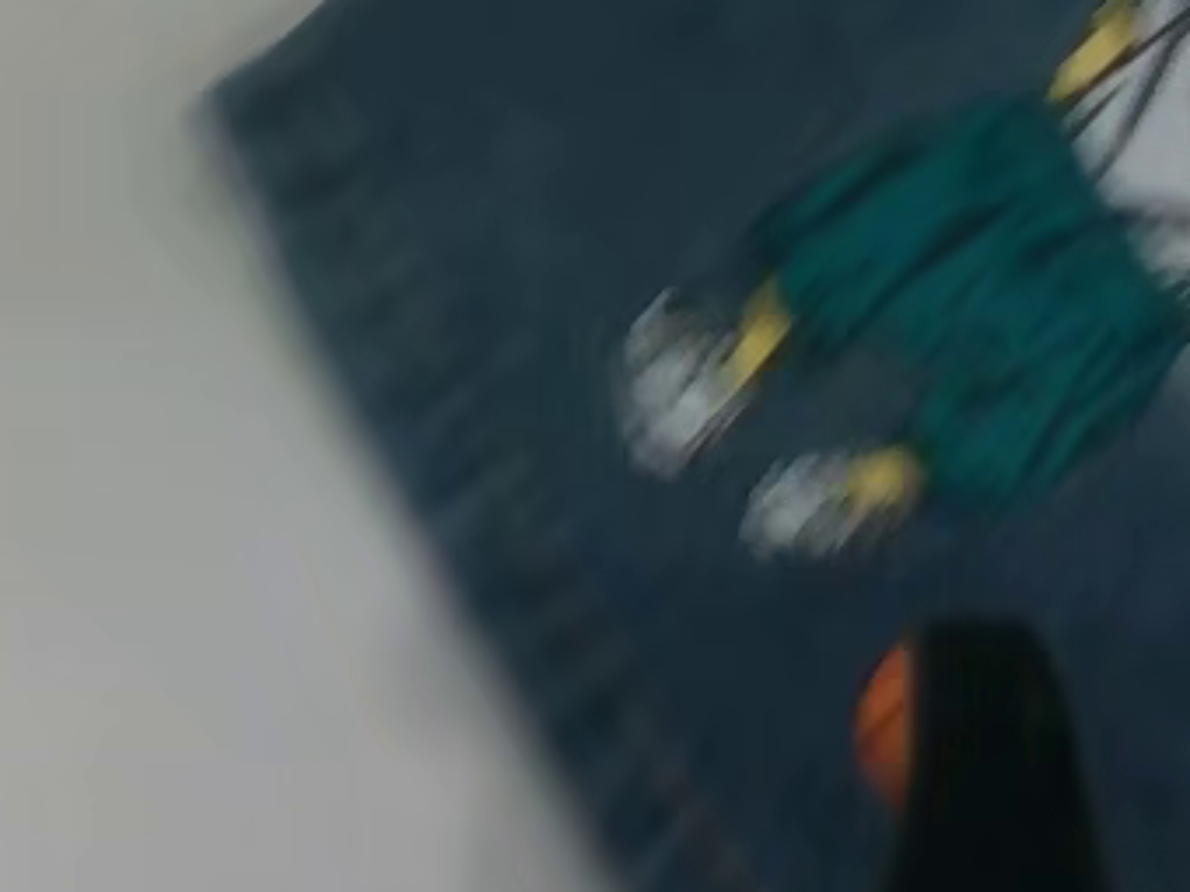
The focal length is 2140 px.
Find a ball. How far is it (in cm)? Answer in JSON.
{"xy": [883, 722], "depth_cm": 32.4}
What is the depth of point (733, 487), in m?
0.333
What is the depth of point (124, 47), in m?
0.372
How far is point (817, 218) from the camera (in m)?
0.336
